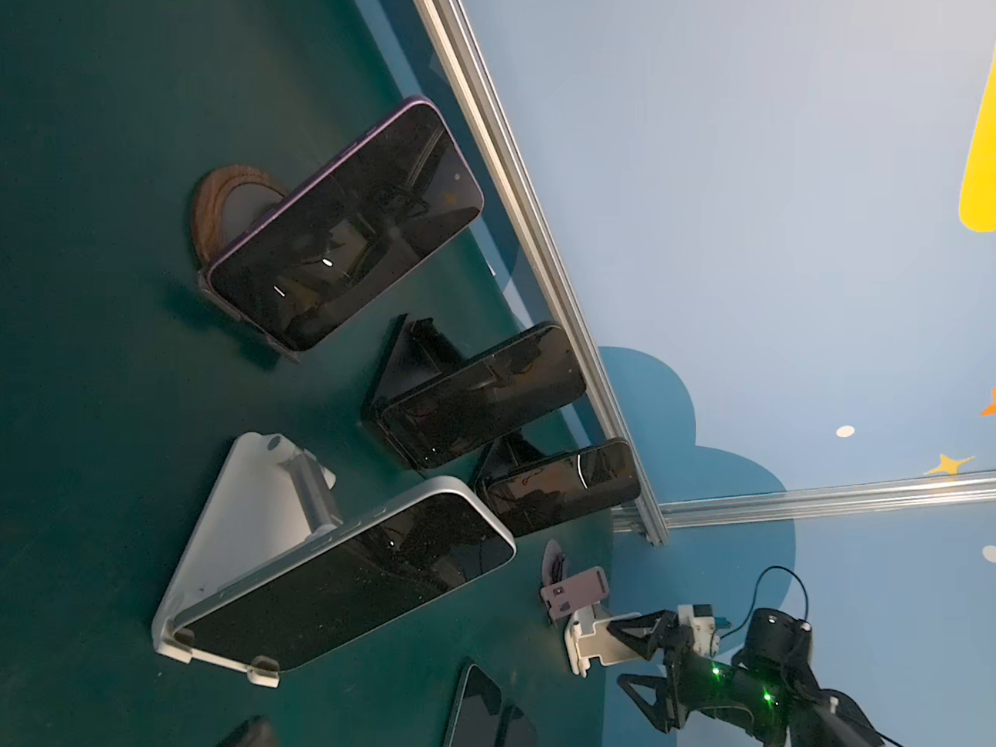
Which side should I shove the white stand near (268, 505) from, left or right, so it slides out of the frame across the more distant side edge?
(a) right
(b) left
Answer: b
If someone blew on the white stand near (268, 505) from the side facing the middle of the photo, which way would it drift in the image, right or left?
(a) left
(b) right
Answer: a
